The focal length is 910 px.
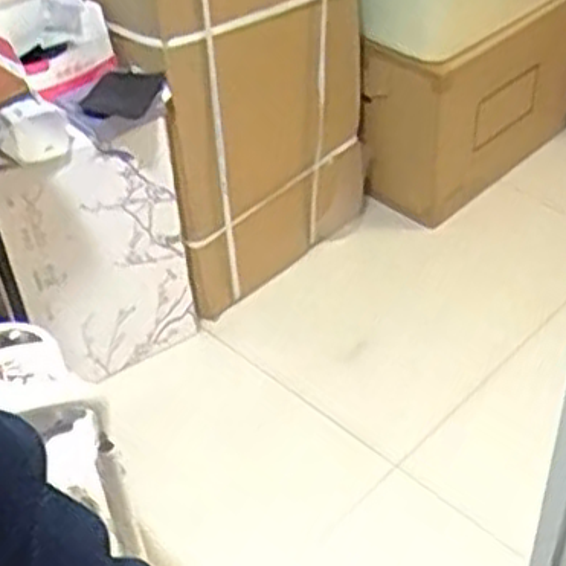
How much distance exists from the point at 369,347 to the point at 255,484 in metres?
0.38

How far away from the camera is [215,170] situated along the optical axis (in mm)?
1485

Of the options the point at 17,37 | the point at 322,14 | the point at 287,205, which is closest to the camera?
the point at 17,37

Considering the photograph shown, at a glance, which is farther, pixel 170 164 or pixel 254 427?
pixel 254 427

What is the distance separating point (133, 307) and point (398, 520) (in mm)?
571

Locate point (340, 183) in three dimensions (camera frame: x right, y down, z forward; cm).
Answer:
(11.7, -19.9, 181.9)

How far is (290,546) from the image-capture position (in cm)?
166.9

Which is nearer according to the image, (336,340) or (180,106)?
(180,106)

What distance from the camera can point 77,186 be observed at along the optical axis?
1383 millimetres

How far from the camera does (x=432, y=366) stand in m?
1.84

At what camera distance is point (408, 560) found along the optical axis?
1535mm

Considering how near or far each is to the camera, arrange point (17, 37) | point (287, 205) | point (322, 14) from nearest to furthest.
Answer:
point (17, 37)
point (322, 14)
point (287, 205)

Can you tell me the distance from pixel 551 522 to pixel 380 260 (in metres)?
1.05

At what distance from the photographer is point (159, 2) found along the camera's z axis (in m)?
1.31

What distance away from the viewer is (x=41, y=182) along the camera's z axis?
136.9 centimetres

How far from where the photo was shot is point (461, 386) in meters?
1.80

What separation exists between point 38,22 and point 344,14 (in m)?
0.54

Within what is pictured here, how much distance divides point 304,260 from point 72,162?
67.6cm

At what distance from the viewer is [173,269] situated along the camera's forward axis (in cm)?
156.2

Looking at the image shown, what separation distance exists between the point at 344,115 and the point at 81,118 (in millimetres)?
568

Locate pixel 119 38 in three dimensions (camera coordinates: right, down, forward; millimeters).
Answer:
(-235, -355, 1348)

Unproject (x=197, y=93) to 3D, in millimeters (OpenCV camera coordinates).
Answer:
(-127, -285, 1385)

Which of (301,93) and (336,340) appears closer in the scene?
(301,93)
